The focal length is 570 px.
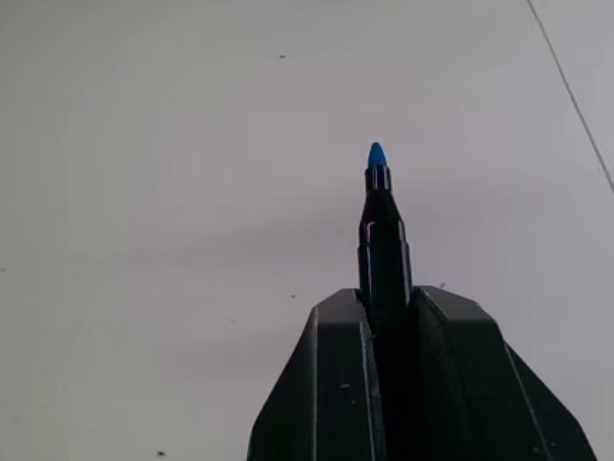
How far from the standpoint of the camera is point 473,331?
7.2 cm

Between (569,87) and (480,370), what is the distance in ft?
0.933

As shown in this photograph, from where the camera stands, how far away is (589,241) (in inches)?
10.30

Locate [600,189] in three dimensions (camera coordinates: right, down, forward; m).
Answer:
(0.144, -0.020, 0.278)

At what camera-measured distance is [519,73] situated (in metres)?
0.303

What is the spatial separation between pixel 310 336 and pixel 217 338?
12.8cm

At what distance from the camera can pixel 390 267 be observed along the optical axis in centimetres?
9.4

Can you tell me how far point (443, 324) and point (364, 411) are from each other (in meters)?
0.018

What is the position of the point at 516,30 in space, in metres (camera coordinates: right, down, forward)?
(0.115, -0.110, 0.318)

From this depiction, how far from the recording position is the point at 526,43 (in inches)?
12.39

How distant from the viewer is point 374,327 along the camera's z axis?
0.289 ft

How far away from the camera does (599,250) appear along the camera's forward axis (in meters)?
0.261

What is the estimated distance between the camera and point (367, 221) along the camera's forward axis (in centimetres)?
10.0

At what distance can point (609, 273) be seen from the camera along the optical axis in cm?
25.6

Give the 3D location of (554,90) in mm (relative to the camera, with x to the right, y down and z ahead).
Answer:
(131, -74, 303)
